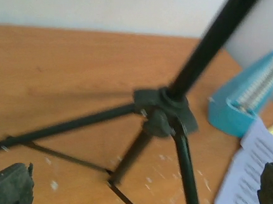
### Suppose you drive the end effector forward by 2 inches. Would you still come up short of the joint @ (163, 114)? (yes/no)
yes

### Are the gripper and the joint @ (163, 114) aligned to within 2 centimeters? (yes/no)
no

